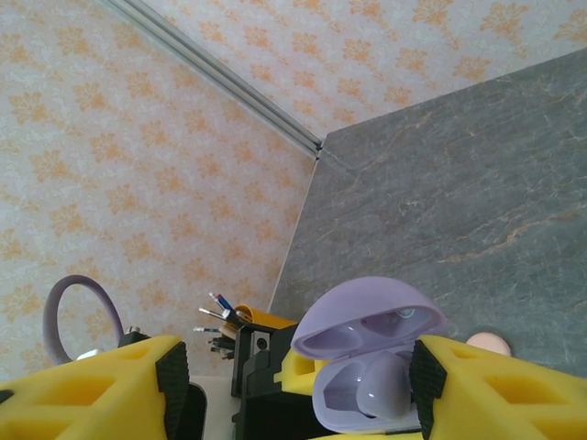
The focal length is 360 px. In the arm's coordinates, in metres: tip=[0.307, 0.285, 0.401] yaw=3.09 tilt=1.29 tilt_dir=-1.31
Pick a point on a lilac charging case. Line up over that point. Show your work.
Lilac charging case: pixel (363, 327)
Going straight down, the gripper lands at: (365, 373)
Offset right in the picture ~ 0.004 m
Offset up in the picture ~ 0.012 m
Picture right, in the arm's axes = (cos(yaw), sin(yaw)) = (cos(3.09), sin(3.09)) = (-0.999, 0.052)
Picture up, in the arm's axes = (-sin(yaw), cos(yaw)) = (-0.052, -0.999)
Move = offset right * picture right + offset up * picture up = 0.004 * (-0.999, 0.052) + 0.012 * (-0.052, -0.999) = (-0.005, -0.012) m
New position = tip + move = (0.307, 0.285) + (-0.005, -0.012) = (0.302, 0.273) m
Length of the move = sqrt((-0.005)**2 + (-0.012)**2) = 0.013 m
Lined up before moving (within 0.02 m)? 0.013 < 0.02, so yes
